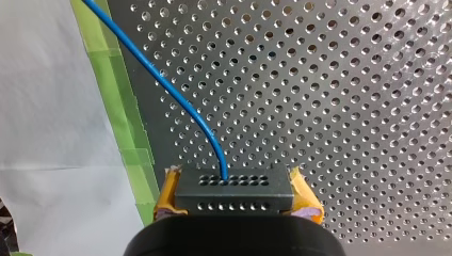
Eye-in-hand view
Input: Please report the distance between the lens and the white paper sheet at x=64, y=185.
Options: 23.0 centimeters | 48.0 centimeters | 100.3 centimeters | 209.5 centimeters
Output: 48.0 centimeters
